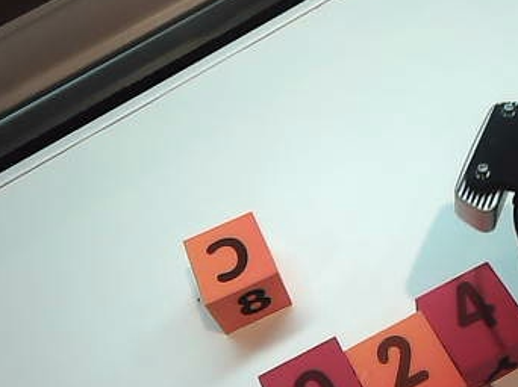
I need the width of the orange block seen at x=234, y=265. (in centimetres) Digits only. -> 4.9
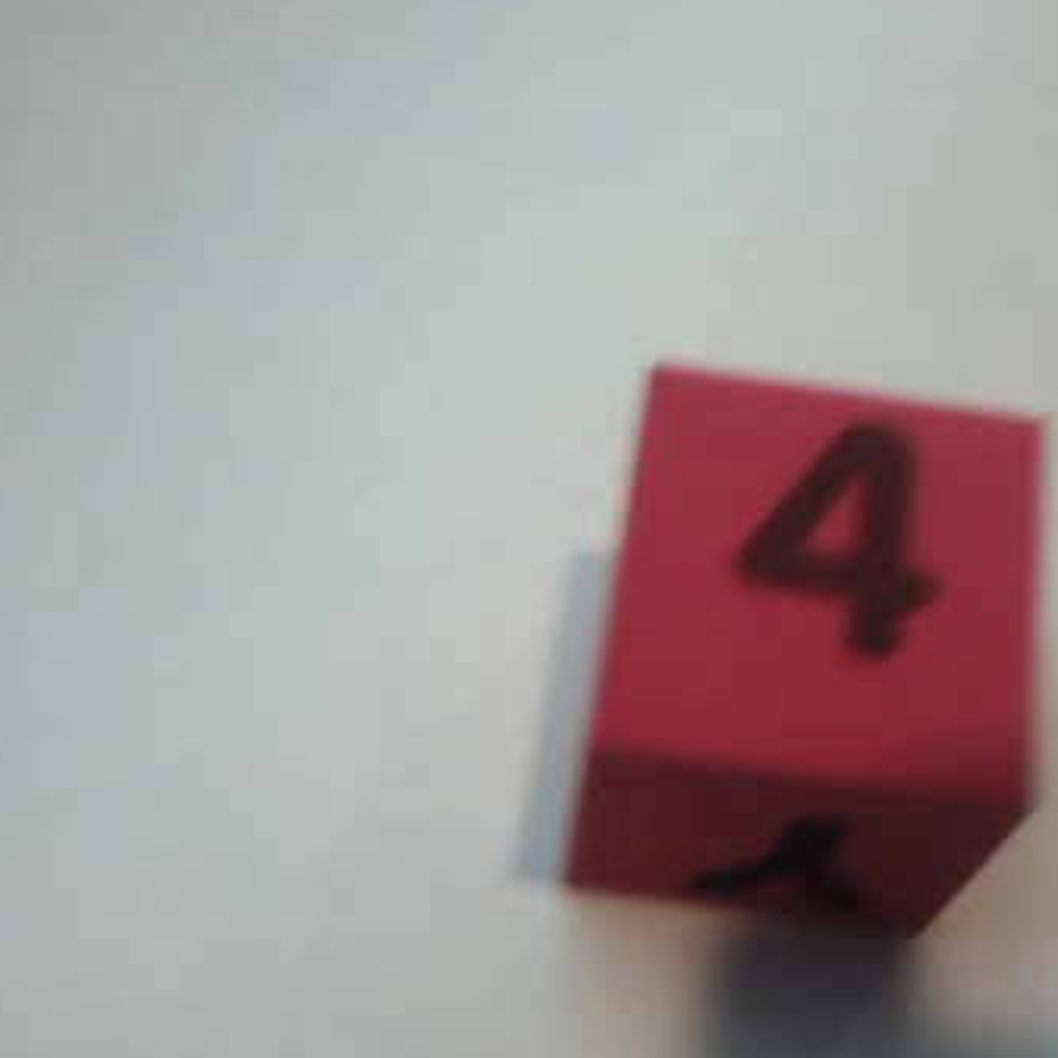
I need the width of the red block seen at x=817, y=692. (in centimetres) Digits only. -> 4.8
